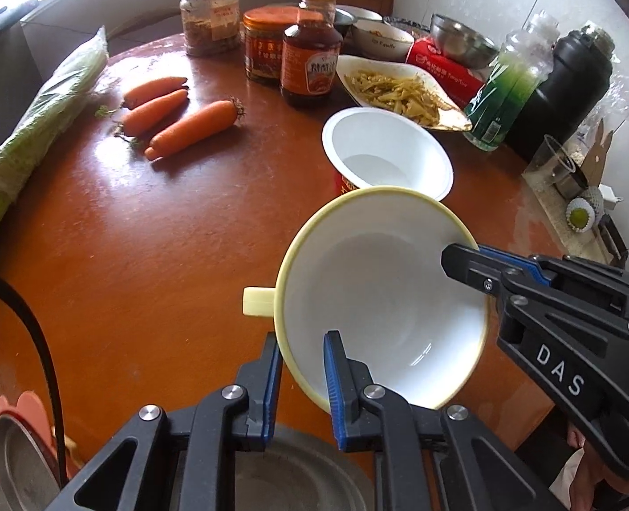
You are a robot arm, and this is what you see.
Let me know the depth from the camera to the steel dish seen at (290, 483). 134 millimetres
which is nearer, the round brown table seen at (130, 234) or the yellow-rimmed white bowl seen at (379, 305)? the yellow-rimmed white bowl
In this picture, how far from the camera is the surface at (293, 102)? 280 millimetres
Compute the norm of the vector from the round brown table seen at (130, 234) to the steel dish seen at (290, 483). 230 millimetres
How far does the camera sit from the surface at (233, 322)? 179 millimetres
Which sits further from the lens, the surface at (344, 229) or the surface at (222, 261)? the surface at (222, 261)
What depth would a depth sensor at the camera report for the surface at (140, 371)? 152 millimetres
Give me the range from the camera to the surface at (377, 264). 153 millimetres
